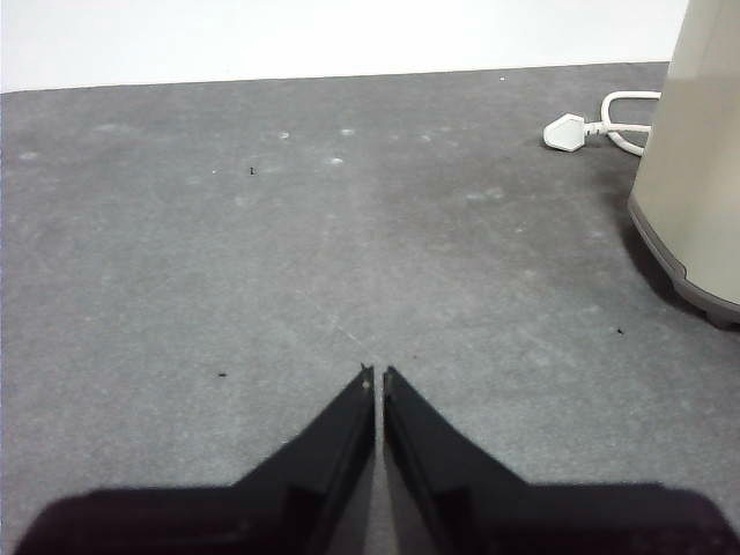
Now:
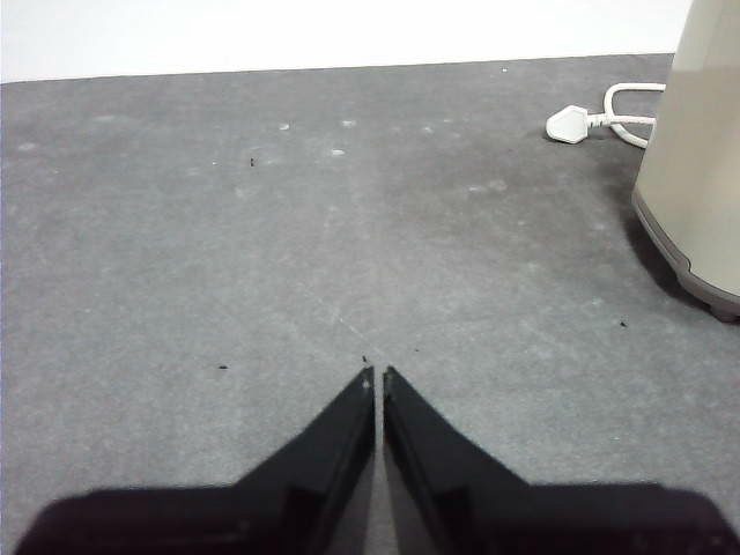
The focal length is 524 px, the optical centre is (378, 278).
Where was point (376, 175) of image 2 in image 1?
[375, 183]
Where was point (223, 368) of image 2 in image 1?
[223, 375]
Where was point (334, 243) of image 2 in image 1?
[333, 251]
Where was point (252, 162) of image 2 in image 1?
[252, 171]
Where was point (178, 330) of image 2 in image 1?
[178, 337]
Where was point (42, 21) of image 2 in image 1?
[43, 31]
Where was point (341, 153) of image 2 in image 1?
[340, 161]
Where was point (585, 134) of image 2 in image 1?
[582, 142]
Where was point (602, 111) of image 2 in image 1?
[599, 119]
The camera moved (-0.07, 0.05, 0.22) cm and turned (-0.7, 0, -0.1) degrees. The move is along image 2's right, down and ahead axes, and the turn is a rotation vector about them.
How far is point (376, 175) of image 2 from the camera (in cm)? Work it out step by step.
Same point in image 1: (375, 183)
Lens distortion: small
Corrected for the turn = (375, 183) rotated by (0.7, 0, 0.1) degrees = (375, 176)
Parallax in x = 375 − 376 = -1 px, too small to triangulate
Depth ≈ 44.4 cm
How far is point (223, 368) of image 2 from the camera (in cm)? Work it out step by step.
Same point in image 1: (223, 375)
Lens distortion: small
Corrected for the turn = (223, 375) rotated by (0.7, 0, 0.1) degrees = (223, 368)
Parallax in x = 223 − 223 = 0 px, too small to triangulate
Depth ≈ 27.1 cm
